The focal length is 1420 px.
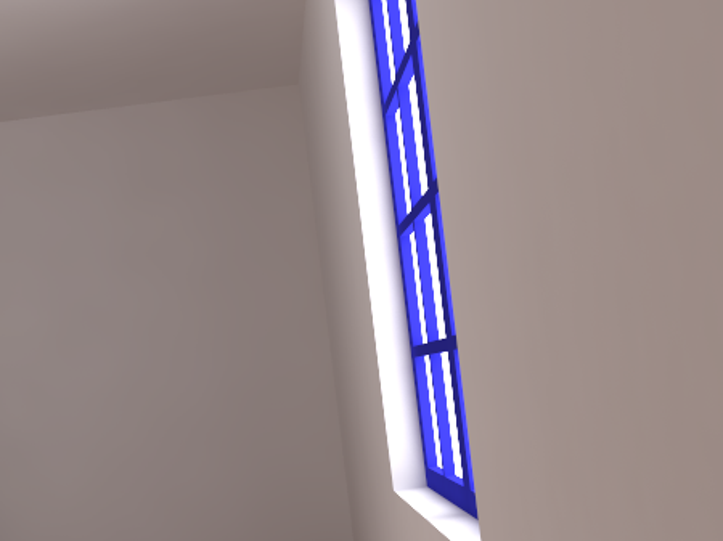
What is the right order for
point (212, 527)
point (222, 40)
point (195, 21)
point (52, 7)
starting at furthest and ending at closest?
point (212, 527)
point (222, 40)
point (195, 21)
point (52, 7)

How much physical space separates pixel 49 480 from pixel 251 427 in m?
1.03

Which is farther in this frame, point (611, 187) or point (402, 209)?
point (402, 209)

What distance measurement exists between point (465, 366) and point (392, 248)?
181 centimetres

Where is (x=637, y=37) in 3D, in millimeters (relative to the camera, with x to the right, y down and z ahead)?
(204, -173, 1107)

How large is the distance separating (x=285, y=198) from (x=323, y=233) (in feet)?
2.61

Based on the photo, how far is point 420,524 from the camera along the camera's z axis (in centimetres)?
330

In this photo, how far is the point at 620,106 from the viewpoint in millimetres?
1171

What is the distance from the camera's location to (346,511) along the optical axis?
273 inches

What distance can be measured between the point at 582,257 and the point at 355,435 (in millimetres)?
4299

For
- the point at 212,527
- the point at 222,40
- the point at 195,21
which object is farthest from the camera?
the point at 212,527

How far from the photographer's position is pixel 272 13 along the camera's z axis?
570 centimetres

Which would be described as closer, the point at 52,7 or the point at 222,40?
the point at 52,7

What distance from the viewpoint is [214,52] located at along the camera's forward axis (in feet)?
20.3

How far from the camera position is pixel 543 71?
1.44 metres

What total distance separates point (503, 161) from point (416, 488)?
236cm

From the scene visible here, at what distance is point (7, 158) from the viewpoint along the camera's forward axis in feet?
22.9

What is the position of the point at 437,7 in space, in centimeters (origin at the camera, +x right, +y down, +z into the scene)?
(11, -38, 211)

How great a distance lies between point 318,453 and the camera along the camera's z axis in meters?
6.96

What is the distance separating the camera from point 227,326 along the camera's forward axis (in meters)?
6.98

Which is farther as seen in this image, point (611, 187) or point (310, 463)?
point (310, 463)

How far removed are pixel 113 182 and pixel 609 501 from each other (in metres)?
5.87

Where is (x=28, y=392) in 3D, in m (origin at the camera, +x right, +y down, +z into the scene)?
(-1.64, 0.60, 6.89)
